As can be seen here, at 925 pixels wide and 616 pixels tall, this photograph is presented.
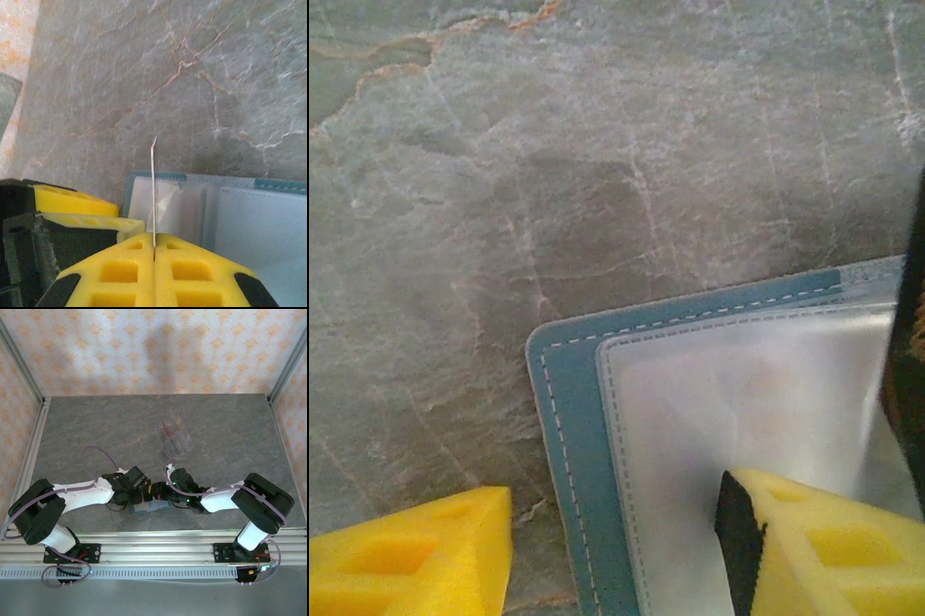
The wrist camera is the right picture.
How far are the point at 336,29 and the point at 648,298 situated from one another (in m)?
0.07

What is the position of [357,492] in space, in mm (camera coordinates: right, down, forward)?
(-47, 33, 90)

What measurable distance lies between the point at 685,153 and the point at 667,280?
2.2cm

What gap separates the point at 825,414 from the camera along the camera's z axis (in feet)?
0.32

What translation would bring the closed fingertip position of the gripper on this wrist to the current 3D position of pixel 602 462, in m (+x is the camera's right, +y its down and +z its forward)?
(-0.003, -0.006, 0.001)

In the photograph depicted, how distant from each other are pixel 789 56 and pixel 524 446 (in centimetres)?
8.4

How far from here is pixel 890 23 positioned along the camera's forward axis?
88mm

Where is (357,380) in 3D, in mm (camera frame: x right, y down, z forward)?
(-45, 13, 87)

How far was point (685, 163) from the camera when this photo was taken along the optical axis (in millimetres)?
88

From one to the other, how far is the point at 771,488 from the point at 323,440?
0.253 feet

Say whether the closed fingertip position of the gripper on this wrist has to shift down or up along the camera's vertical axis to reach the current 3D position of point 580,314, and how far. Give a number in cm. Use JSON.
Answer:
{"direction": "up", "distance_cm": 3.4}

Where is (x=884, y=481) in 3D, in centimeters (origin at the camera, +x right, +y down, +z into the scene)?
(5.4, 3.5, 10.1)

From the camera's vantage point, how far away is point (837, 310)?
0.09 m

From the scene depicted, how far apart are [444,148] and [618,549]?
8.0 cm

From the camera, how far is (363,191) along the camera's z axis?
82 millimetres

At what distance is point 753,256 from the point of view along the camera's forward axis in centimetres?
9.2

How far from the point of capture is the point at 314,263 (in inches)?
3.25

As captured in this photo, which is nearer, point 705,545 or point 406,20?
point 406,20

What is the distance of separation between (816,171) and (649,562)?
80 mm

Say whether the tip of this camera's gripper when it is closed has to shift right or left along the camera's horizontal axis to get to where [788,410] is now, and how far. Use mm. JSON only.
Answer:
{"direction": "right", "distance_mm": 32}

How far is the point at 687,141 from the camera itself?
87mm

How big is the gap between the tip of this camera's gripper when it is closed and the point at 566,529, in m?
0.01

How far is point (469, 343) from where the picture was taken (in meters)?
0.09
